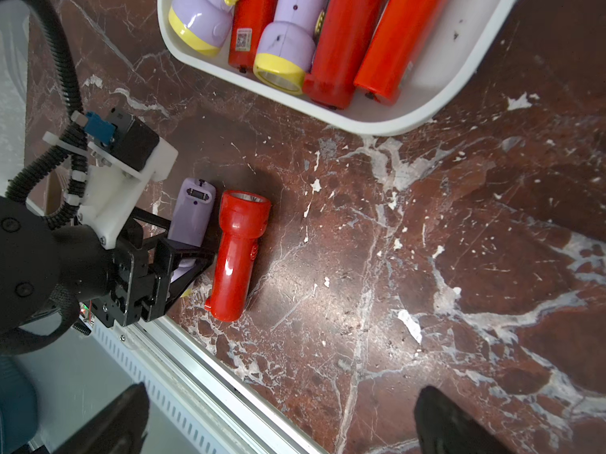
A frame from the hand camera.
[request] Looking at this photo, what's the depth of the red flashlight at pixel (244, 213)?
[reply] Approx. 236 mm.
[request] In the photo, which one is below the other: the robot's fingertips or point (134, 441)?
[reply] Point (134, 441).
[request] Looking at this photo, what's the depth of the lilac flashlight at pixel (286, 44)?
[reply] Approx. 194 mm.
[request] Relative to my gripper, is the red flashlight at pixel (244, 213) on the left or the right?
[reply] Left.
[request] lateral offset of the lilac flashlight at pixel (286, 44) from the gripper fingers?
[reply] Right 4 mm.
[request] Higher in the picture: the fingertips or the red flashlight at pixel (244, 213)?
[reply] The red flashlight at pixel (244, 213).
